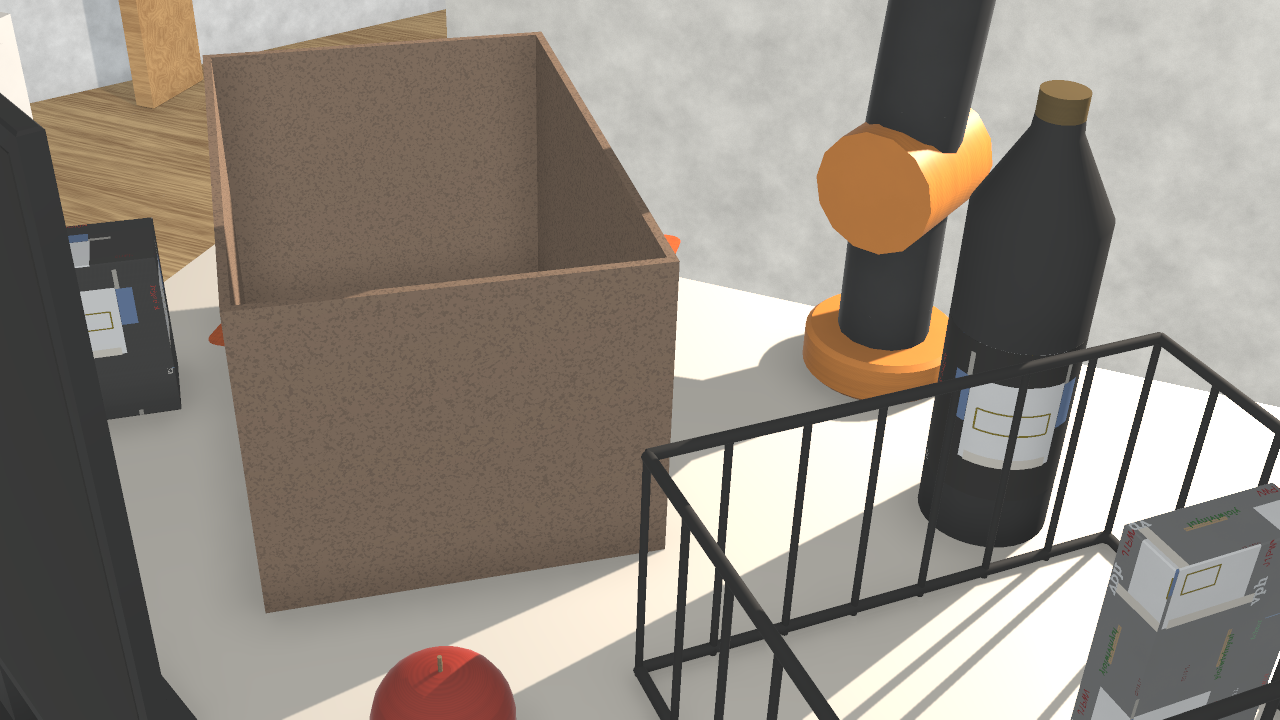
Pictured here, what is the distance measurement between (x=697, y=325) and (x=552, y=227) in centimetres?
14.6

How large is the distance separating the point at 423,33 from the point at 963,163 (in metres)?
2.99

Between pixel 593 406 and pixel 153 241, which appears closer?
pixel 593 406

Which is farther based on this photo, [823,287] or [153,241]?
[823,287]

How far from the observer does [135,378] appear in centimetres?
105.3

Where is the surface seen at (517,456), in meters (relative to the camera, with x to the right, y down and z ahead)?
(-0.075, 0.059, 0.887)

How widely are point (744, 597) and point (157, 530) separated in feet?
1.53

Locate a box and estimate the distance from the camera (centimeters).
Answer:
(127, 316), 102.5 centimeters

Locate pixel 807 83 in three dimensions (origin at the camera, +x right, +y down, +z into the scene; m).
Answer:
(0.177, -0.291, 1.519)

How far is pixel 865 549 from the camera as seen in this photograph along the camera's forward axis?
88.4cm

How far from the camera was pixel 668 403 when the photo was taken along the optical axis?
896 millimetres

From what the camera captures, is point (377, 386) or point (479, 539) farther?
point (479, 539)

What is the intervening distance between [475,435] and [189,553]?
0.23 metres

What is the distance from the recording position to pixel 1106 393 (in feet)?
3.72

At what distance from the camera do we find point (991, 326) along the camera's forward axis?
88.9 cm

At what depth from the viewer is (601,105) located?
1623mm

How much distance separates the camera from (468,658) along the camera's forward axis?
77.7 cm

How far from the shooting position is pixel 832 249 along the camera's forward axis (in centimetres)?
160.9
